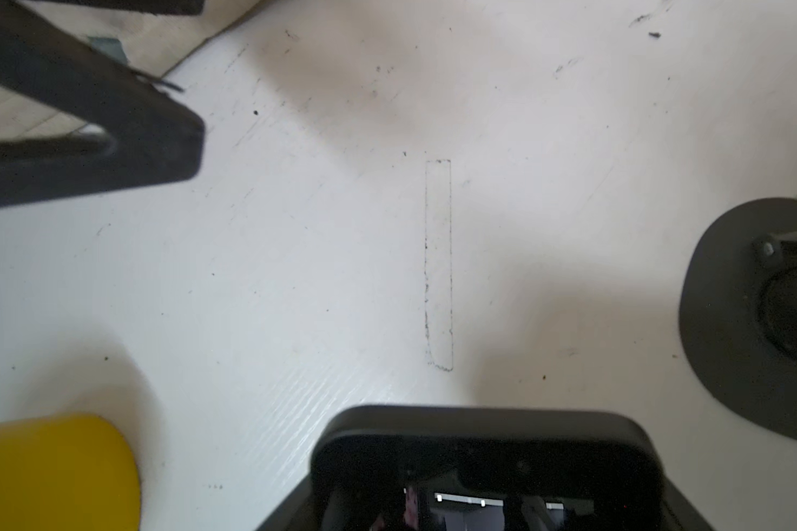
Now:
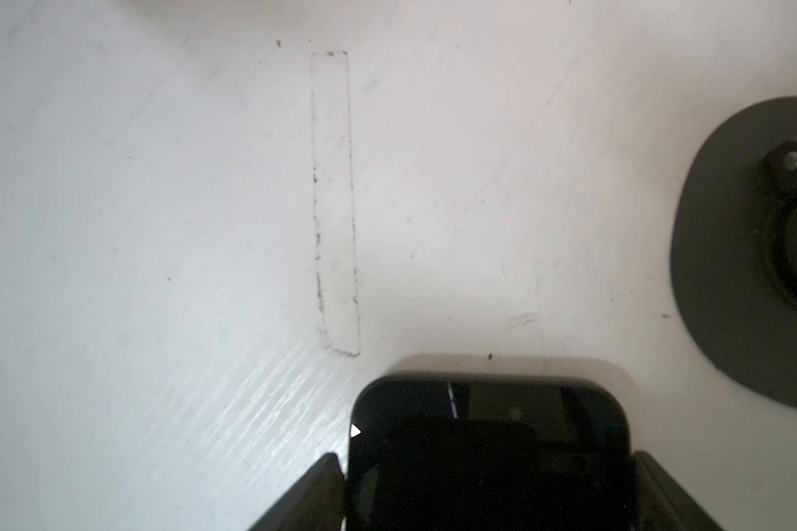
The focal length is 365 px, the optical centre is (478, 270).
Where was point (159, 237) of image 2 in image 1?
[322, 281]
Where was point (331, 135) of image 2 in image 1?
[438, 216]
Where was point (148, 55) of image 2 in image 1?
[319, 160]
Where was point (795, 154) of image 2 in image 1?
[769, 244]
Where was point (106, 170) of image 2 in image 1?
[290, 235]
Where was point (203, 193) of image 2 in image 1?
[351, 253]
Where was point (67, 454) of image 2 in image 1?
[258, 423]
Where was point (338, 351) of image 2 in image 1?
[438, 367]
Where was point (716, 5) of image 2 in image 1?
[717, 130]
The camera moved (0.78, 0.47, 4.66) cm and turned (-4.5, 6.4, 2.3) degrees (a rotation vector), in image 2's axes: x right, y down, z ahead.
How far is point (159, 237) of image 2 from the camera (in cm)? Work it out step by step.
In image 1: (322, 281)
Lens distortion: small
Corrected for the turn = (322, 281) rotated by (4.5, -6.4, -2.3) degrees = (271, 260)
Disparity in x = 271 - 159 = 112 px
Pixels from centre = 271 - 478 = -207 px
Depth = (focal length × move right - pixels from centre × move ahead) / disparity = (365 × 0.78 - (-207) × 4.66) / 112 = (284.7 - (-964.62)) / 112 = 1249.32 / 112 = 11.2 cm
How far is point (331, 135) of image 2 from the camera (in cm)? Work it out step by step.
In image 1: (438, 216)
Lens distortion: small, but non-square pixels can throw off triangulation
Depth ≈ 11.1 cm
